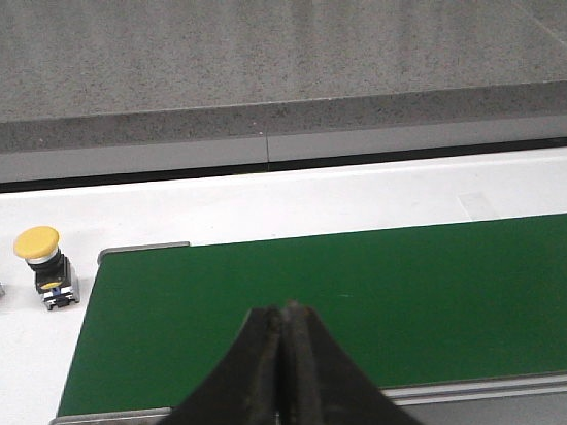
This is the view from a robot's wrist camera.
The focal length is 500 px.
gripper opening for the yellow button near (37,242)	3.6 centimetres
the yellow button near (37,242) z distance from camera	44.2 centimetres
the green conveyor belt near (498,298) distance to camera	37.6 centimetres
